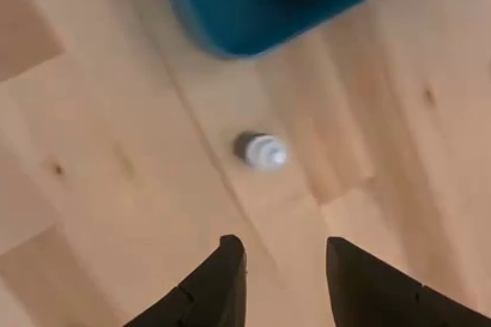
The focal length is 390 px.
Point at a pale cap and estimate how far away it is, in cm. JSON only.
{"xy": [262, 152], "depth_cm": 19.1}
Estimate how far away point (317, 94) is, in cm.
23.5
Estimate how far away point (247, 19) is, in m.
0.21
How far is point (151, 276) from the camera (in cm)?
22.9
